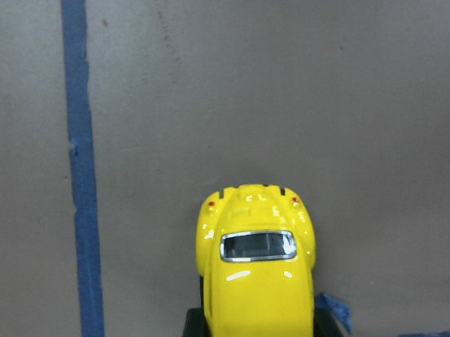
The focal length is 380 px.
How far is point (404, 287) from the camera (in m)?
0.170
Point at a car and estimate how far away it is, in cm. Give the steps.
Position in the image: (255, 229)
Edges: (202, 288), (312, 286)
Size in pixels = √((312 − 202)² + (288 − 286)²) = 110 px
Real size ≈ 4.0 cm
Distance from the camera = focal length × real size ÷ size in pixels = 380 × 4.0 ÷ 110 = 13.8 cm
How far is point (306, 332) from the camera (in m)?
0.132
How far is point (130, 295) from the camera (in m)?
0.167
